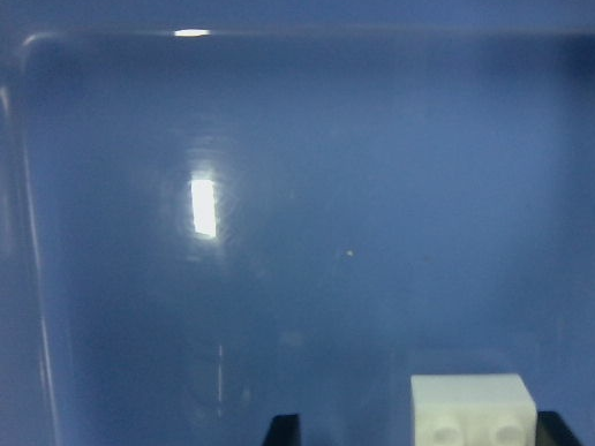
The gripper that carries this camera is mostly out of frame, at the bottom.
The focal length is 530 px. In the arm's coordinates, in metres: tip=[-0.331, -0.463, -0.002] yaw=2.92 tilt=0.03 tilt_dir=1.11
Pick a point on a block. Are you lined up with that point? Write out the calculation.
Block: at (475, 420)
Spot straight below the gripper: (413, 438)
Gap right in the image ≈ 0.015 m
Gap up in the image ≈ 0.015 m
Image right, in the arm's axes = (cos(yaw), sin(yaw)) = (cos(2.92), sin(2.92)) = (-0.976, 0.220)
Image up, in the arm's axes = (-sin(yaw), cos(yaw)) = (-0.220, -0.976)
Move = gap right · image right + gap up · image up = 0.015 · (-0.976, 0.220) + 0.015 · (-0.220, -0.976) = (-0.018, -0.011) m
Target = tip + move = (-0.331, -0.463) + (-0.018, -0.011) = (-0.349, -0.474) m
Length of the move = √((-0.018)² + (-0.011)²) = 0.021 m
Lined up (within 0.02 m)? 0.021 ≥ 0.02, so no
